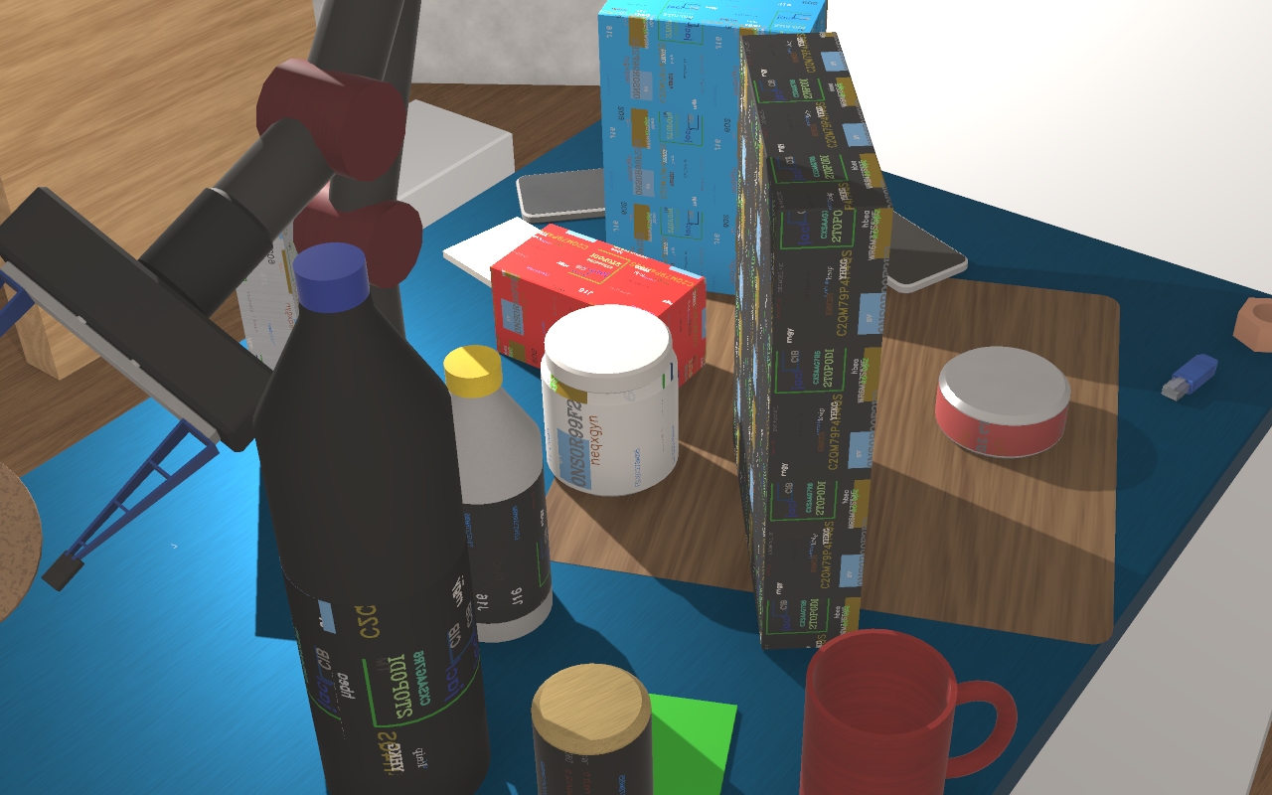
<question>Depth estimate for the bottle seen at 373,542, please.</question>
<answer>28.1 inches.</answer>
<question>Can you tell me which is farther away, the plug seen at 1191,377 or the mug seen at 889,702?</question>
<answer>The plug.</answer>
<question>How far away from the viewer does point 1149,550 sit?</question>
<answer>38.7 inches.</answer>
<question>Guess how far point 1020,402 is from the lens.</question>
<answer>41.1 inches.</answer>
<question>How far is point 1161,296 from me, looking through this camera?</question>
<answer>47.4 inches.</answer>
